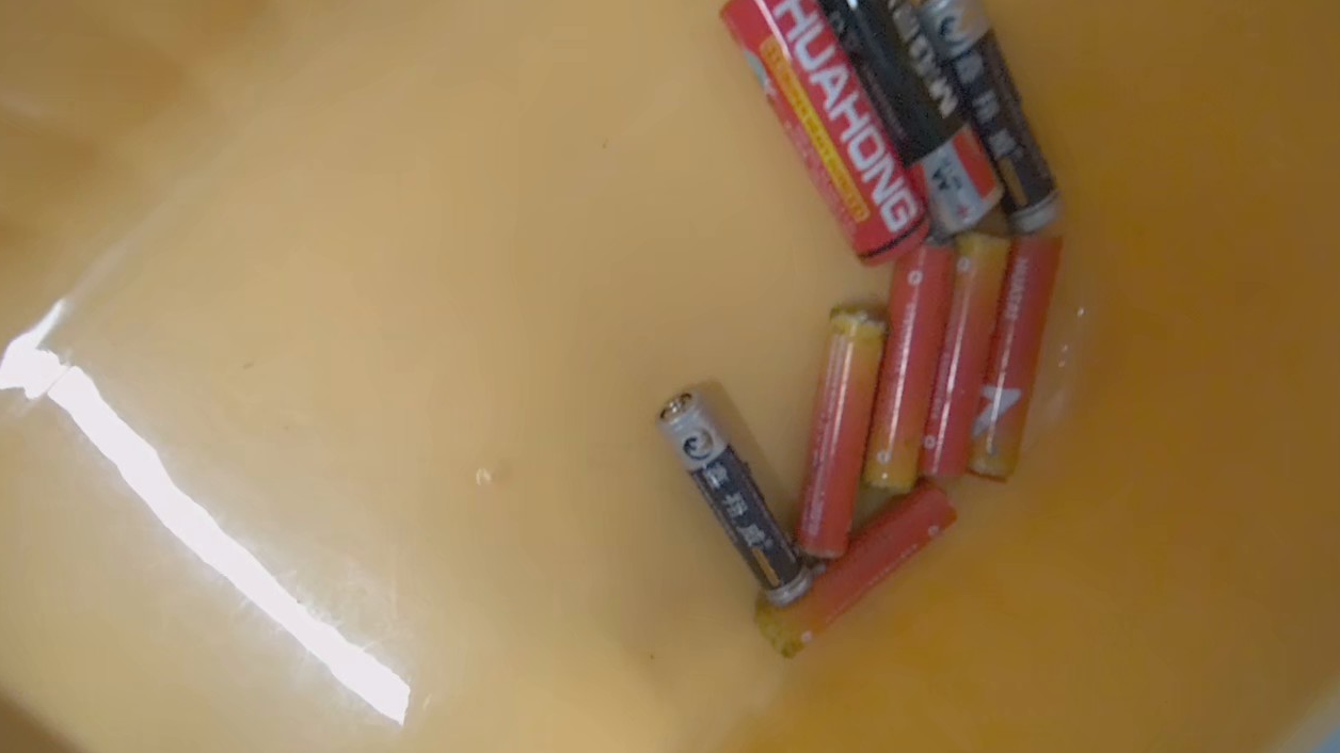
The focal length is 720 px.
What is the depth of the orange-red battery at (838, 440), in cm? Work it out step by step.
True size: about 4.5 cm
Opposite edges: (819, 556), (861, 308)
Apparent size = sqrt((861 - 819)^2 + (556 - 308)^2) = 252 px
Distance = focal length * true size / apparent size = 720 * 4.5 / 252 = 12.9 cm
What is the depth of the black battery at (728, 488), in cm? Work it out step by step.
True size: about 4.4 cm
Opposite edges: (672, 400), (798, 597)
Apparent size = sqrt((798 - 672)^2 + (597 - 400)^2) = 234 px
Distance = focal length * true size / apparent size = 720 * 4.4 / 234 = 13.5 cm
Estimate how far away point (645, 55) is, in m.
0.123
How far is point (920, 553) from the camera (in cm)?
14.7
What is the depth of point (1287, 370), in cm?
10.7
